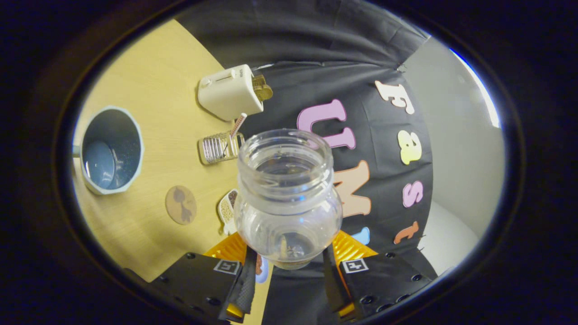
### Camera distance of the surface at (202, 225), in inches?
10.0 inches

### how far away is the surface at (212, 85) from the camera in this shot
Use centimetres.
29.8 centimetres

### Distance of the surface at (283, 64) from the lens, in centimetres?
73.8 centimetres

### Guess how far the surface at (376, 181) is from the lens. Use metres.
0.749 metres

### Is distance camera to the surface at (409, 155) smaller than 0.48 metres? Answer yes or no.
no

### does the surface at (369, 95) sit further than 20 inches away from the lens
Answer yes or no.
yes

